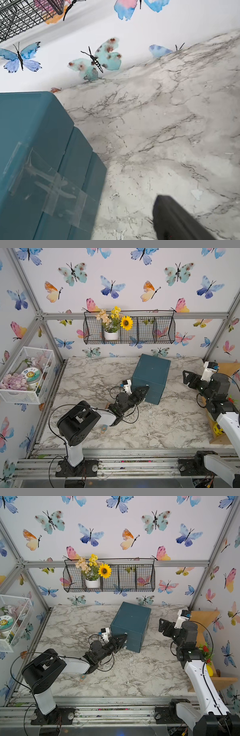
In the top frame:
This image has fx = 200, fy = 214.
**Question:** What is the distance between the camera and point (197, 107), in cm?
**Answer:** The camera is 43.8 cm from point (197, 107).

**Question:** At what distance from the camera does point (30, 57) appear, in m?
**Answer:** 0.492 m.

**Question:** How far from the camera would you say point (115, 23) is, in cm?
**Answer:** It's roughly 46.6 cm from the lens.

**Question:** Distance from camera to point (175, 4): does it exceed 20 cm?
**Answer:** Yes.

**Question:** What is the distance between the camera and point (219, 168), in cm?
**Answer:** I'd say 37.3 cm.

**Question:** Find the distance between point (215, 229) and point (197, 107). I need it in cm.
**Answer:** roughly 19.5 cm

